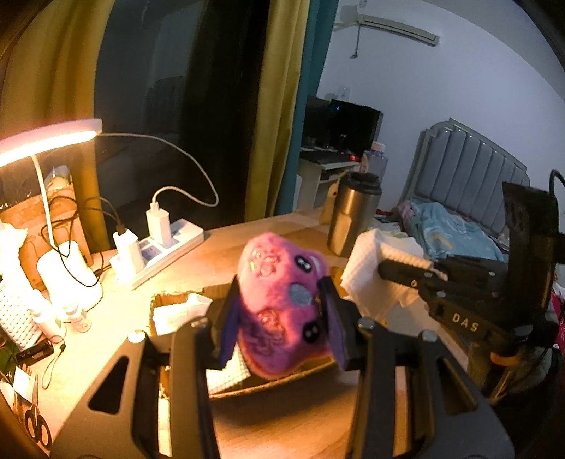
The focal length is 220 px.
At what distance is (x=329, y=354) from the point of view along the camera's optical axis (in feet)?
0.316

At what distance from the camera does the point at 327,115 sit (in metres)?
1.542

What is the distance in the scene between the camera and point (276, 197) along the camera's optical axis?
107.4 cm

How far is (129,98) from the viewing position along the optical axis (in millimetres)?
446

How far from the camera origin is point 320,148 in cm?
164.9

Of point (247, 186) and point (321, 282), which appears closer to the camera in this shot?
point (321, 282)

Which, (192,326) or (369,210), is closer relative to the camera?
(192,326)

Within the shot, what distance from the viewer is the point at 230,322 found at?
8.3 cm

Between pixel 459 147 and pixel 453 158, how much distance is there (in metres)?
0.128

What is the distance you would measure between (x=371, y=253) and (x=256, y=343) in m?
0.126

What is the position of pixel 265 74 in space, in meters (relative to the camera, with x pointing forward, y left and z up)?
(0.700, 0.061, 0.609)

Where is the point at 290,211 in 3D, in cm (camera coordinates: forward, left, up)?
(122.0, -5.5, 9.5)

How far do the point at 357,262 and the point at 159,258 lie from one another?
0.310 m

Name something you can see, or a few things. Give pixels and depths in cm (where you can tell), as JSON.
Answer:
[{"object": "cloth", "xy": [367, 268], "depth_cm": 17.1}, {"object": "pink plush toy", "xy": [279, 300], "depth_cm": 9.6}, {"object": "shallow cardboard box", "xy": [170, 300]}]

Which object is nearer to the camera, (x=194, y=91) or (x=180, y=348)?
(x=180, y=348)

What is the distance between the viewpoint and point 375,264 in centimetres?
17.5

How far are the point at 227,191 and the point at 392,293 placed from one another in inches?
36.13

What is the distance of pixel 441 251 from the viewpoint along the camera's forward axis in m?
0.987
